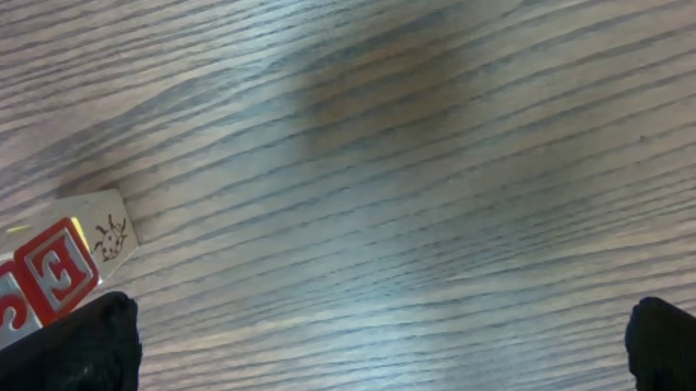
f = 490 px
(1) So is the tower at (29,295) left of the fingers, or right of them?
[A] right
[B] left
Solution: B
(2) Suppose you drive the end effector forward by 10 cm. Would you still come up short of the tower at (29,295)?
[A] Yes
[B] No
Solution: B
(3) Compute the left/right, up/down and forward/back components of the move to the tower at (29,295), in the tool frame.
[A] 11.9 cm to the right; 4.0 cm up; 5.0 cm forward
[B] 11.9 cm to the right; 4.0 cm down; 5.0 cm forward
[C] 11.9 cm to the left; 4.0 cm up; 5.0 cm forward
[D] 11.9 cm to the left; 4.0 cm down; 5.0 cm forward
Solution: D
